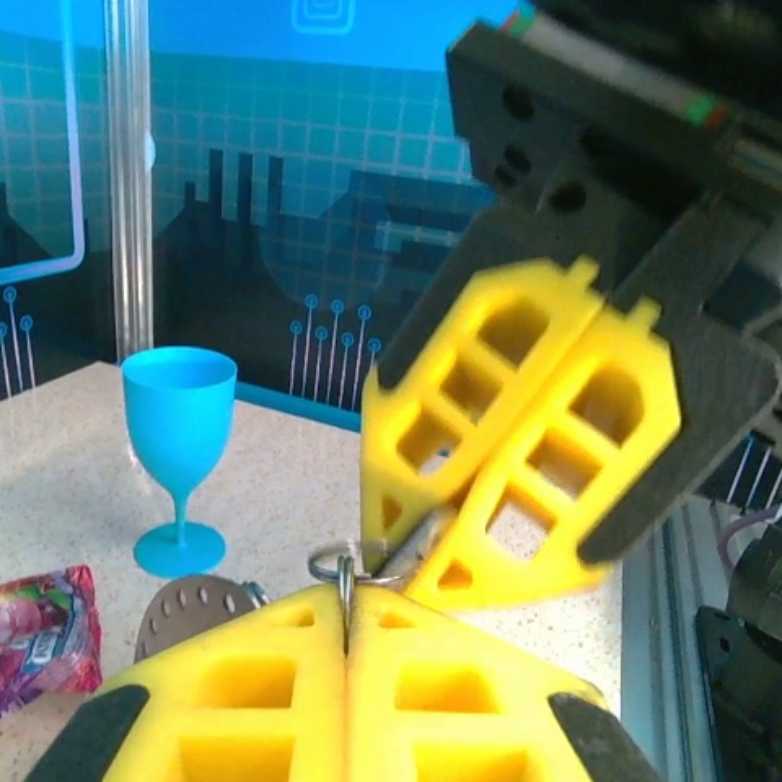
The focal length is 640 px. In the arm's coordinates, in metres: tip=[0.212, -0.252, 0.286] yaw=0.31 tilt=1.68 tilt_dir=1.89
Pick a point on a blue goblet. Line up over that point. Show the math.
Blue goblet: at (180, 440)
Where the gripper would land: below the image
Gap right in the image ~ -0.110 m
Gap up in the image ~ 0.330 m
Image right, in the arm's axes = (cos(yaw), sin(yaw)) = (cos(0.31), sin(0.31)) = (0.952, 0.305)
Image up, in the arm's axes = (-sin(yaw), cos(yaw)) = (-0.305, 0.952)
Move = gap right * image right + gap up * image up = -0.110 * (0.952, 0.305) + 0.330 * (-0.305, 0.952) = (-0.205, 0.281) m
Goal = tip + move = (0.212, -0.252) + (-0.205, 0.281) = (0.007, 0.029) m
Distance to move = sqrt((-0.205)**2 + 0.281**2) = 0.348 m
Lined up to begin with (within 0.02 m)? 0.348 >= 0.02, so no
